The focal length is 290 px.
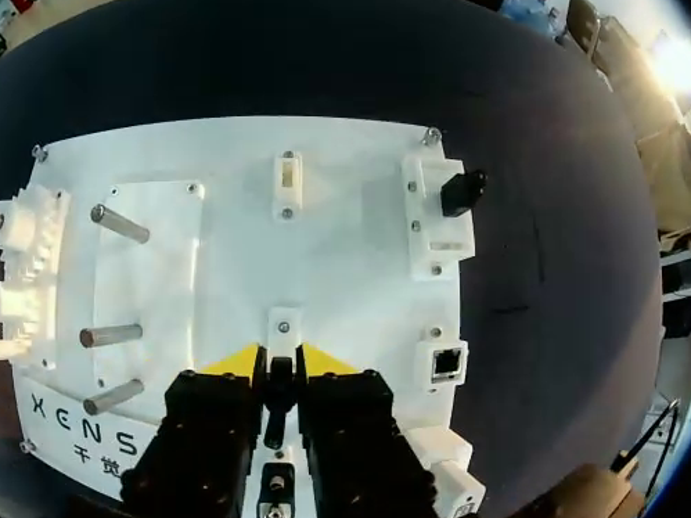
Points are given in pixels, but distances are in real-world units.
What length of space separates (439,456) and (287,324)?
10.0 centimetres

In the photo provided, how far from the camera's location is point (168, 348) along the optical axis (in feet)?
0.393

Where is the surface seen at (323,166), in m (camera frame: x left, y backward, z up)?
(0.011, -0.150, 0.049)

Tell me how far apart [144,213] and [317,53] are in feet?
0.518

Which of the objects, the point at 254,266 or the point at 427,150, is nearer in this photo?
the point at 254,266

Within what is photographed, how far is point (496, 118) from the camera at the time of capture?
18.5 cm

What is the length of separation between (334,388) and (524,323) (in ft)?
0.492

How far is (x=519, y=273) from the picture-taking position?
166 millimetres

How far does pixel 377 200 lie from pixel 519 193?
110 mm

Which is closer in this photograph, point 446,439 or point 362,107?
point 446,439

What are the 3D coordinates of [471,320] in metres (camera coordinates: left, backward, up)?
(-0.076, -0.161, -0.037)

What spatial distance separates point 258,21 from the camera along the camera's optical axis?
16.9 centimetres

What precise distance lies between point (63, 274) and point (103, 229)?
1.77 inches

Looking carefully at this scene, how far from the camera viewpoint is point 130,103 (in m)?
0.142

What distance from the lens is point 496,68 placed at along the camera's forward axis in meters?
0.199

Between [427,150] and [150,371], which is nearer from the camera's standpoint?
[150,371]

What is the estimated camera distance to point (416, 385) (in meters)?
0.140

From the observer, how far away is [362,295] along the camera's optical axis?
14.3cm

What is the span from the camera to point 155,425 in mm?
114

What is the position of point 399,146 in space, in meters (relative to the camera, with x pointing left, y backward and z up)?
(-0.033, -0.160, 0.064)

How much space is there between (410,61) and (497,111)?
0.078 meters
